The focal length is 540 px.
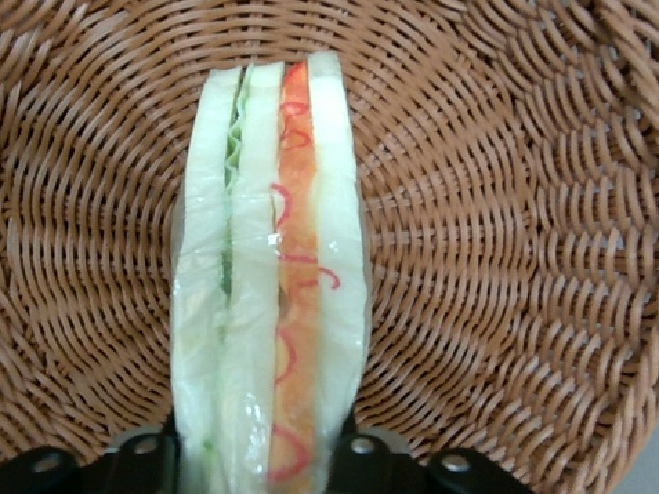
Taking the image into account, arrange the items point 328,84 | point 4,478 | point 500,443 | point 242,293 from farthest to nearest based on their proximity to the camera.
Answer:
point 500,443
point 328,84
point 242,293
point 4,478

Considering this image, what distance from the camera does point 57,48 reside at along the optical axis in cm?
19.7

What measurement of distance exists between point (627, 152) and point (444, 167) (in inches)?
2.42

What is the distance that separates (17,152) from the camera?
20.5 centimetres

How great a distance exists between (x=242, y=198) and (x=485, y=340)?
127 mm

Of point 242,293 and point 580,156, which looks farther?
point 580,156

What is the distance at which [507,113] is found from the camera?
205 mm

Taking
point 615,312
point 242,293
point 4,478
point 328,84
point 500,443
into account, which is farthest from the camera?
point 500,443

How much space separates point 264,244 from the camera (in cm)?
14.1

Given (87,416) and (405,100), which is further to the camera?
(87,416)

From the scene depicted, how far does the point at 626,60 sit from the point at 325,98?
91mm

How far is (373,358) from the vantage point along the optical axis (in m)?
0.223

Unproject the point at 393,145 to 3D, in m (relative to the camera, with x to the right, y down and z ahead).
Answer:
(0.024, -0.039, 0.205)

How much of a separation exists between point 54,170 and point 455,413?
0.192m

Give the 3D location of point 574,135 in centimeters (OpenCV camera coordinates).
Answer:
(8.6, -3.9, 19.0)

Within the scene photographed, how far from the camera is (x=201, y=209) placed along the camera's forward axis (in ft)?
0.478

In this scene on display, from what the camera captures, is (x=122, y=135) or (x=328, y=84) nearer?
(x=328, y=84)

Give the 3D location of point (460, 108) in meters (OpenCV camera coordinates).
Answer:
(0.050, -0.053, 0.204)

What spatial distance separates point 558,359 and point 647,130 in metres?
0.088

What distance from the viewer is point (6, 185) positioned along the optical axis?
208 mm

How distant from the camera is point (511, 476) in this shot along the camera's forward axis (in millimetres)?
108

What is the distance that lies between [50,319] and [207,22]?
0.135 metres

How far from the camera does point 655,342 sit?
0.176 meters
